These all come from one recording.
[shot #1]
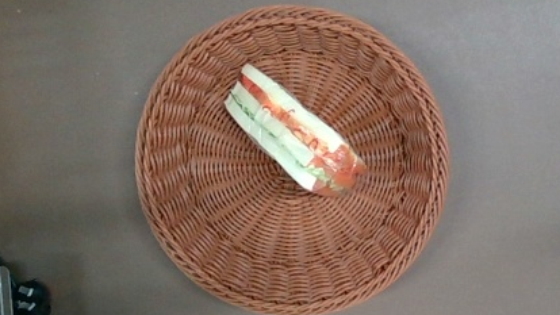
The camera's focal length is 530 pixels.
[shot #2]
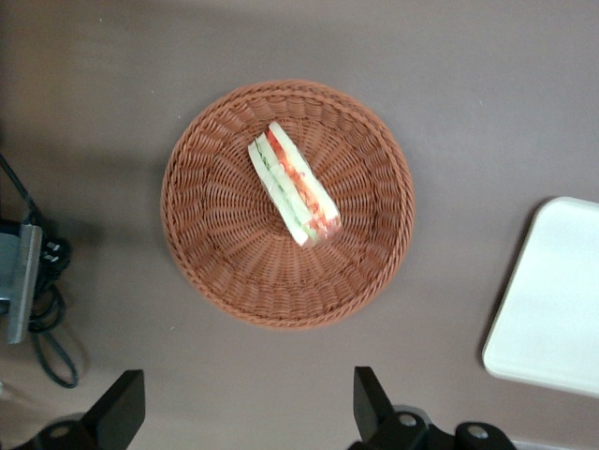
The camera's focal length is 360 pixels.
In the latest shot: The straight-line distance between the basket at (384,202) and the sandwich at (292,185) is 13.5 centimetres.
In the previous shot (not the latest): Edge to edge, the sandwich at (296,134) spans 4.9 centimetres.
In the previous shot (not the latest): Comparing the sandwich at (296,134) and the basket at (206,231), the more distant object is the basket.
